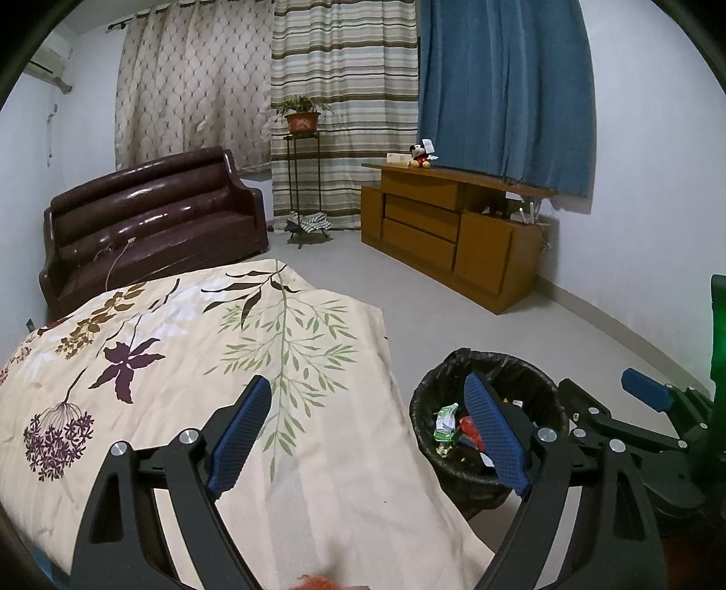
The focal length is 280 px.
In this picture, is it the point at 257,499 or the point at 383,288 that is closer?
the point at 257,499

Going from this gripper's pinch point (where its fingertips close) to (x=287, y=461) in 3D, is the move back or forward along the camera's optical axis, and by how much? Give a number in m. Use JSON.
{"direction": "forward", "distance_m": 0.059}

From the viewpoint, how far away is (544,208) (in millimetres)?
1446

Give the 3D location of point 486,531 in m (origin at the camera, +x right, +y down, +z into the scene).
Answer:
(0.322, 0.609, 0.513)

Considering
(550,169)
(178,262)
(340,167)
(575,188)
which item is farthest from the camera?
(340,167)

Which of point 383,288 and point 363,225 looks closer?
point 383,288

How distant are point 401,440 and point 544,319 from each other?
154.0 cm

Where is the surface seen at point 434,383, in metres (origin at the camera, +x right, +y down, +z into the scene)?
(0.109, 0.126, 0.428)

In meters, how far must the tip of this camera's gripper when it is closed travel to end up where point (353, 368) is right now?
0.15

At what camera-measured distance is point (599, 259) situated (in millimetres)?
1219

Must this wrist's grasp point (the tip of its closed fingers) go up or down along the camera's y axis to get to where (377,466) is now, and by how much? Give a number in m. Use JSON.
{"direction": "down", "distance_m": 0.090}

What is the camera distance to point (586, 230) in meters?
1.25

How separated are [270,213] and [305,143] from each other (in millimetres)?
822

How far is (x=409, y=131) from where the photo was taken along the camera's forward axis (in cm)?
208.9

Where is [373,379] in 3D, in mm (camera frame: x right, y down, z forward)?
(6, 74, 272)

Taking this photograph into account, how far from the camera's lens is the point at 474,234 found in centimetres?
137.2

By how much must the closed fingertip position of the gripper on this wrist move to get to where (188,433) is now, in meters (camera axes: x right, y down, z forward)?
(-0.053, 0.003, -0.067)

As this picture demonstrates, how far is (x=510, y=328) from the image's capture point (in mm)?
1327

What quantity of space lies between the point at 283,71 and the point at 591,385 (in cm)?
331.1

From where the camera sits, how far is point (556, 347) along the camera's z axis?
1182 mm

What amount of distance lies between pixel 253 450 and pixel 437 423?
0.30 metres

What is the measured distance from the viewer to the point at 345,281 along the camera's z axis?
1.76 meters

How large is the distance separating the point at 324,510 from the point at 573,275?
73.25 inches

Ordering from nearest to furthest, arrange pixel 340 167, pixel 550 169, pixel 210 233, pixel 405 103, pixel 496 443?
pixel 496 443
pixel 550 169
pixel 210 233
pixel 405 103
pixel 340 167

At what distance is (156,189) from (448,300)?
244.2cm

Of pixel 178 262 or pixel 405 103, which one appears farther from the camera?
pixel 405 103

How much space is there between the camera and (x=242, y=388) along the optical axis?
255 millimetres
